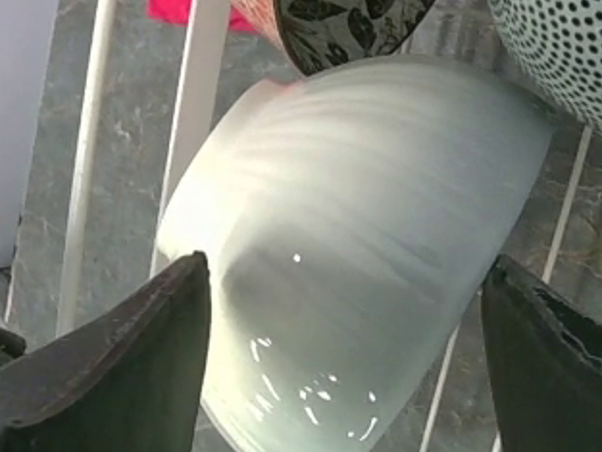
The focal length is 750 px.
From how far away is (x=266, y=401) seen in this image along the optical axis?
0.496 ft

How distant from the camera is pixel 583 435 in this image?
82 mm

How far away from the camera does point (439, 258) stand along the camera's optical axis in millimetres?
132

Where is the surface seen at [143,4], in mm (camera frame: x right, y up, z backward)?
(-97, 137, -467)

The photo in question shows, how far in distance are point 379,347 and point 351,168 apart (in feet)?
0.108

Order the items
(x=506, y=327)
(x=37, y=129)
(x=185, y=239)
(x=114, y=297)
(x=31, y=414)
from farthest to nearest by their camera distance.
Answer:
(x=37, y=129), (x=114, y=297), (x=185, y=239), (x=506, y=327), (x=31, y=414)

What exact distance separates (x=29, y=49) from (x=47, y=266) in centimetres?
18.8

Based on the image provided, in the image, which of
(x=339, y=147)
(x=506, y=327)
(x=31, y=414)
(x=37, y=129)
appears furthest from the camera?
(x=37, y=129)

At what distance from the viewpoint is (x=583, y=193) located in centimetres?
25.3

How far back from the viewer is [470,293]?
0.438ft

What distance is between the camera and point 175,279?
12.8 cm

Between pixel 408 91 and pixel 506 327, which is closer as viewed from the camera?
pixel 506 327

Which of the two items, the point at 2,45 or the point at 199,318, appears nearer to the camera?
the point at 199,318

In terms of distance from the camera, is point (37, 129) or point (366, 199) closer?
point (366, 199)

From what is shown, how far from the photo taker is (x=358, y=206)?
0.136m

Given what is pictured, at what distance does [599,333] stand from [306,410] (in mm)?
64

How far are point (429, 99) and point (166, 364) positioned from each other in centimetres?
6.9

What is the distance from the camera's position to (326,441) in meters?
0.147

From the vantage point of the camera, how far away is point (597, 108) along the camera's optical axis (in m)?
0.132

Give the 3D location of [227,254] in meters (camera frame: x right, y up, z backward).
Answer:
(-0.014, -0.006, -0.151)

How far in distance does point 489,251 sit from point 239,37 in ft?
0.954

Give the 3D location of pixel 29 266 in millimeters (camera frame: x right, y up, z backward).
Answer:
(-215, -32, -615)
